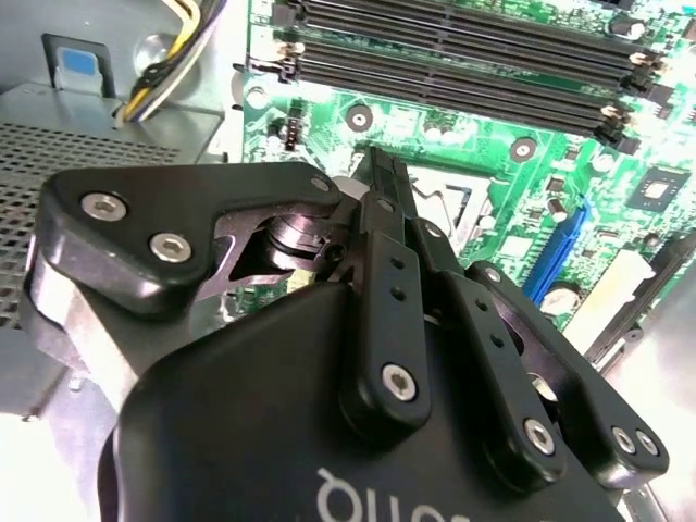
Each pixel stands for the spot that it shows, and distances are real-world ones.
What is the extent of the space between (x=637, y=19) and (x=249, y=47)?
0.470 feet

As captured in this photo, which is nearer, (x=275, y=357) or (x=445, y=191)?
(x=275, y=357)

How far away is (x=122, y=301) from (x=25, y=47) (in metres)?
0.169

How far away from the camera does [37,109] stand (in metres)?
0.166

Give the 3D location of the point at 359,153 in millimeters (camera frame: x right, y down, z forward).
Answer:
(6, -48, 195)

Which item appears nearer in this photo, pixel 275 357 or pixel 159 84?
pixel 275 357

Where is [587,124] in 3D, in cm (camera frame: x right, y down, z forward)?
(10.2, -5.7, 18.0)

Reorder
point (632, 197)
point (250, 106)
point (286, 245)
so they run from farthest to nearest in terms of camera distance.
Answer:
point (632, 197), point (250, 106), point (286, 245)

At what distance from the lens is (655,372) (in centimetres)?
26.5

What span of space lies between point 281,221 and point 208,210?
3.1 centimetres

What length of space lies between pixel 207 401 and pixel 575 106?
18.3 cm

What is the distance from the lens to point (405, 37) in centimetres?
16.1

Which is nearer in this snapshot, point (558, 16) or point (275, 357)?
point (275, 357)

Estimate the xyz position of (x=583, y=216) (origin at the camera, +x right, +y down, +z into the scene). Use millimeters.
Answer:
(109, -20, 197)

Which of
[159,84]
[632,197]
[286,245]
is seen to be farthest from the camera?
[632,197]

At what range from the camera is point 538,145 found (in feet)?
0.632

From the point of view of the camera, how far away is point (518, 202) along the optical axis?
211mm

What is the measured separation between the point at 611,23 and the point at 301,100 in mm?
121

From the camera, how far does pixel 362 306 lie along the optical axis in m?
0.082

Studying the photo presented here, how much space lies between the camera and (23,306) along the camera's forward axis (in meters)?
0.081

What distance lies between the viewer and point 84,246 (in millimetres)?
67

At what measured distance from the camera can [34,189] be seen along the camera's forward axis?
127mm

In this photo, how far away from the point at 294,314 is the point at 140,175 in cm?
4.1
